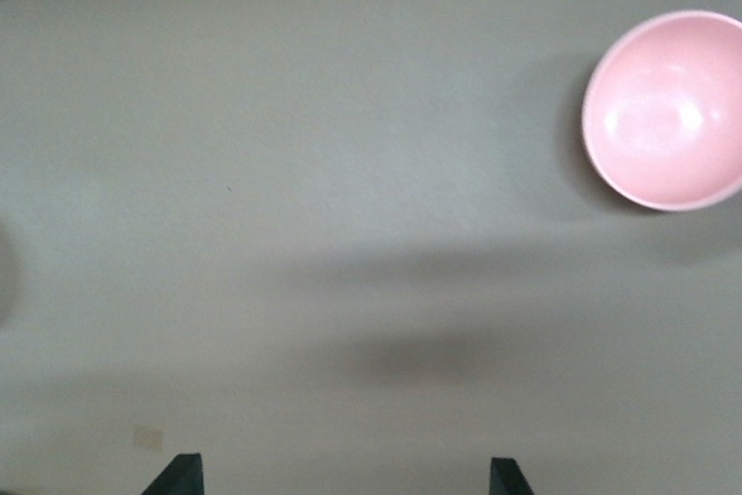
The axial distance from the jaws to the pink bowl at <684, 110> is 236 mm.
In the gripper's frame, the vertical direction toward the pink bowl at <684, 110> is up.
